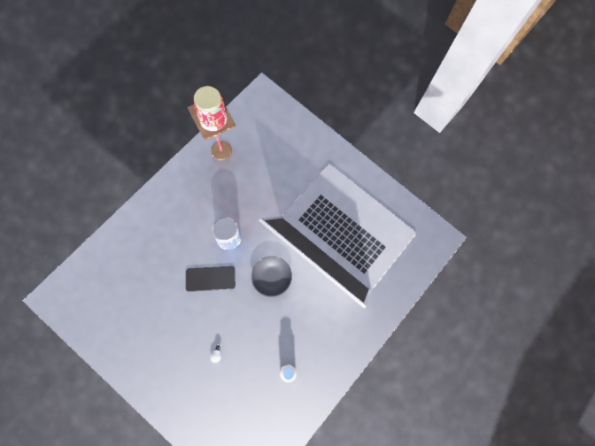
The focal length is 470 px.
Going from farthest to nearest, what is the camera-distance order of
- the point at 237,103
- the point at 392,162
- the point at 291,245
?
the point at 392,162
the point at 237,103
the point at 291,245

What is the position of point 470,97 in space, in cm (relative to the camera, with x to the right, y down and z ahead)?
(94.1, -68.2, 254.1)

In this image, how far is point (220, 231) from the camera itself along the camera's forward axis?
135.1 cm

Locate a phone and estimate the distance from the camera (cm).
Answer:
(210,279), 141.5 cm

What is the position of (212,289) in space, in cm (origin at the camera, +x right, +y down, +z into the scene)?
(-25.2, 19.8, 140.7)

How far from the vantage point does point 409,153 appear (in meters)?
2.44

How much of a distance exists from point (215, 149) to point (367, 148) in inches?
43.99

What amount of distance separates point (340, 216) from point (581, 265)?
1.55 meters

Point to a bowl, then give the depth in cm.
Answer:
(271, 276), 142.8 cm

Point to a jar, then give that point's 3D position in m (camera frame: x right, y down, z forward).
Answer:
(210, 108), at (-0.217, -0.286, 1.188)

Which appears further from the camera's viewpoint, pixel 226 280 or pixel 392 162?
pixel 392 162

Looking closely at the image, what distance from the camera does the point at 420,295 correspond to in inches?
56.43

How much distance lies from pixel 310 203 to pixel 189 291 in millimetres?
452

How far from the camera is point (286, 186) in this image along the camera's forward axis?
1.51m

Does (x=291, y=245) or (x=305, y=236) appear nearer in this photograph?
(x=291, y=245)

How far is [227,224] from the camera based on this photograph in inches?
53.43

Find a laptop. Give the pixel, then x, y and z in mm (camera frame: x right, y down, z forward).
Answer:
[343, 233], at (142, 32, 1463)

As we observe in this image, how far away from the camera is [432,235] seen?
148.5cm

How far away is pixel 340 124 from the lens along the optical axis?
246.9 cm

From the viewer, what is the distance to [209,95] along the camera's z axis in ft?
3.93

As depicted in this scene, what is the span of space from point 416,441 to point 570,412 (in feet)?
2.40
